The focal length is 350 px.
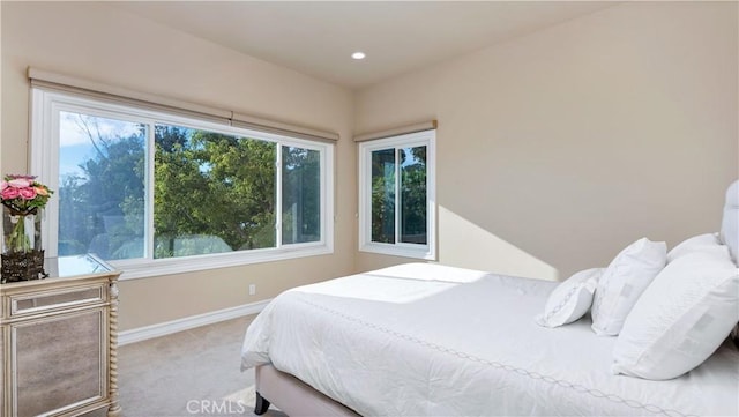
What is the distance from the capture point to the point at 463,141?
381 centimetres

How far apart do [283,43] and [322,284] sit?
8.52 feet

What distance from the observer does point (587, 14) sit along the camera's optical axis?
298 cm

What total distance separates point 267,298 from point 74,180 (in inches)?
82.5

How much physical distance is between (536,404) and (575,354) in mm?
264

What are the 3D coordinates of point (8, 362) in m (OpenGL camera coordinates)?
(-1.64, -0.70, -1.59)

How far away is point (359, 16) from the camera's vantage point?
3.02 m

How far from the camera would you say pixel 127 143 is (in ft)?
10.1

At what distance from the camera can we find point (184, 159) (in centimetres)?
343

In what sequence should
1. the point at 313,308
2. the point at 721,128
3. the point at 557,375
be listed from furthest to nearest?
the point at 721,128 → the point at 313,308 → the point at 557,375

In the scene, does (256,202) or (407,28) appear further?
(256,202)

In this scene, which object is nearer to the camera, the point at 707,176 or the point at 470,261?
the point at 707,176

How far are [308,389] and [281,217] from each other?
2.81 meters

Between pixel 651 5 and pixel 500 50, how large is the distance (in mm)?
1182

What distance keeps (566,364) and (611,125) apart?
2.56m

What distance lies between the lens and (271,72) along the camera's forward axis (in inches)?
158

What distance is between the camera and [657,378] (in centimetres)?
96

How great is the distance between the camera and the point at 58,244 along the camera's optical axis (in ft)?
8.80

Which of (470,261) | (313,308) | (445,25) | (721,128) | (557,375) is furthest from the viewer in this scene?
(470,261)

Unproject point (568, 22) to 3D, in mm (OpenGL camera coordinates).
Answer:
(1753, 1636, -3086)

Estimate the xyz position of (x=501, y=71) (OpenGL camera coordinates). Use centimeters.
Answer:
(132, 137, -351)

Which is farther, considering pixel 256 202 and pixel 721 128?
pixel 256 202

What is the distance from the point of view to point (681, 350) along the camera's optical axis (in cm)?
94
